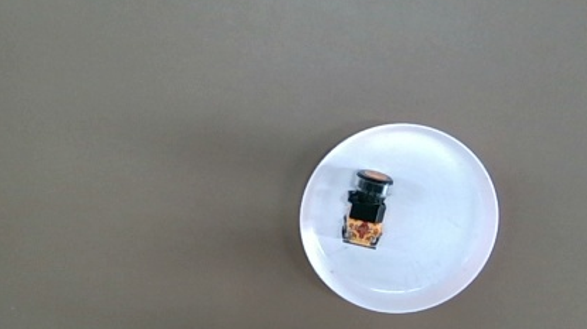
80 mm of clearance, enough for the white plate? Answer: no
